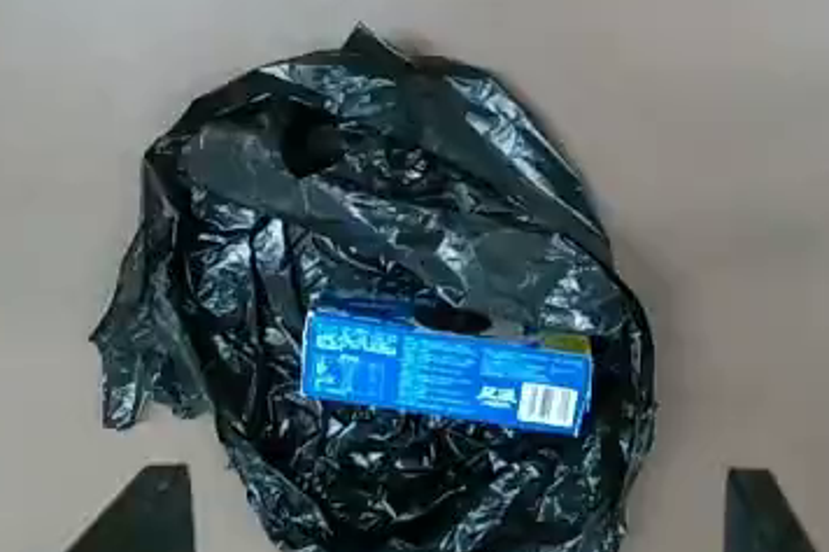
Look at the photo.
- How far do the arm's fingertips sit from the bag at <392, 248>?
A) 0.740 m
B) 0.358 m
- B
